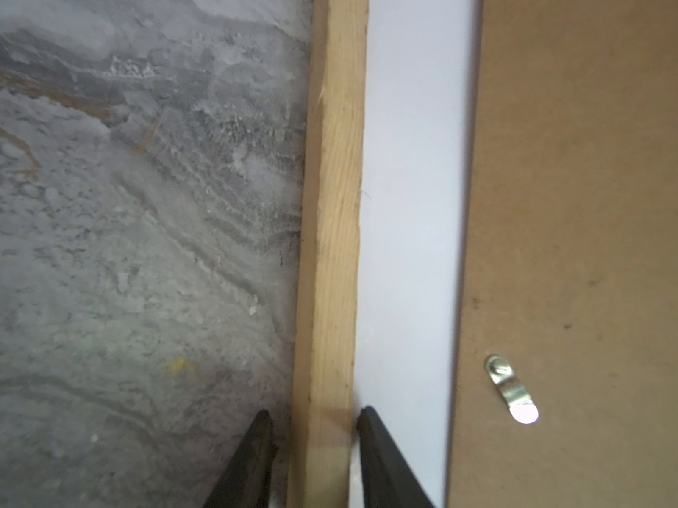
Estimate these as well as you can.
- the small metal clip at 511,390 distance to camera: 0.11 m
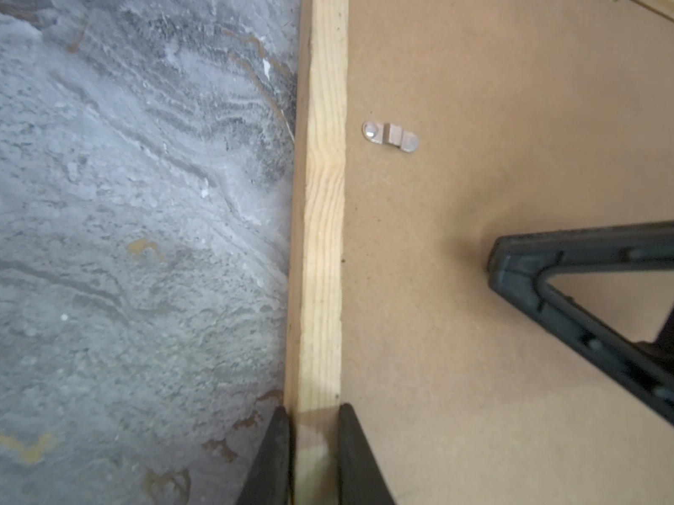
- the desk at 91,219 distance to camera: 0.09 m
